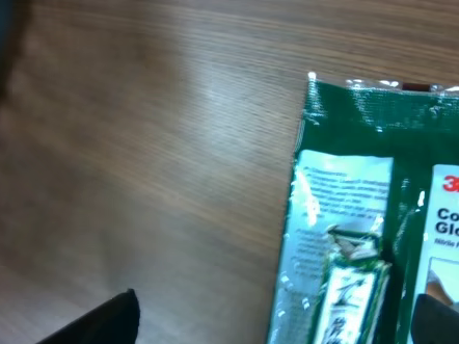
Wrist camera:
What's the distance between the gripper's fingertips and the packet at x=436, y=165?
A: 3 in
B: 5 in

B

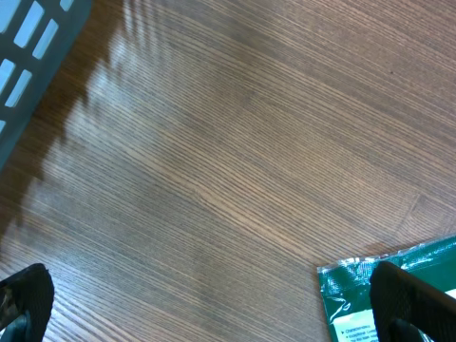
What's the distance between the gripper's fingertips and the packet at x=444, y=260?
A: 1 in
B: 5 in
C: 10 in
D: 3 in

C

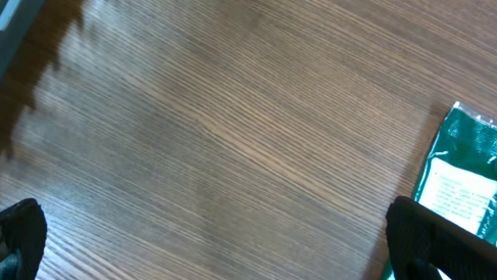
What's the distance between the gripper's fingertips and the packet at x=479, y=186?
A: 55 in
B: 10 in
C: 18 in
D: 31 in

B

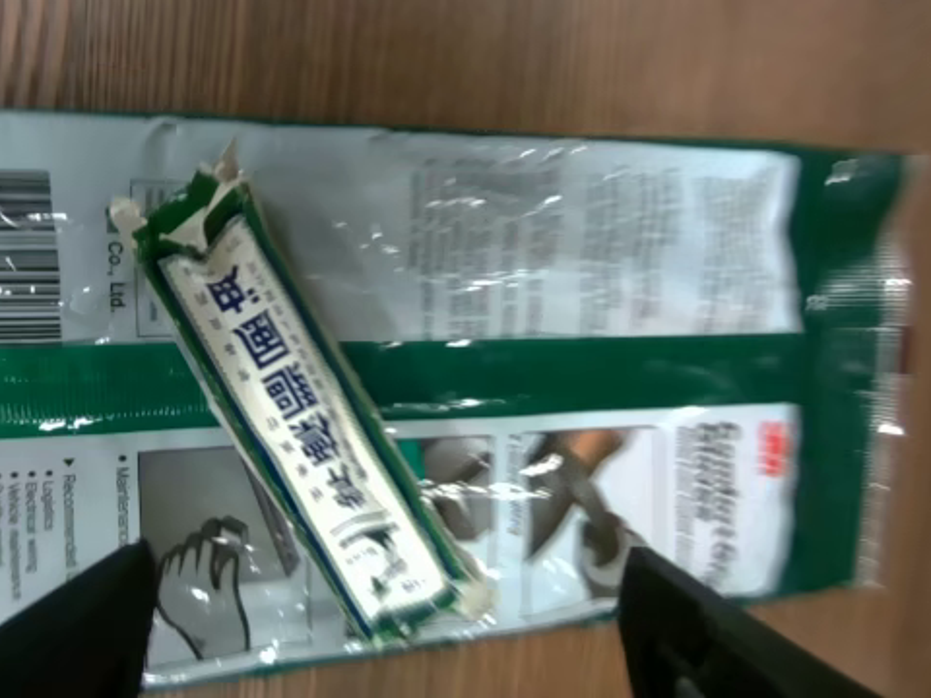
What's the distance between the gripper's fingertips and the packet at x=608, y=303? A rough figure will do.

4 in

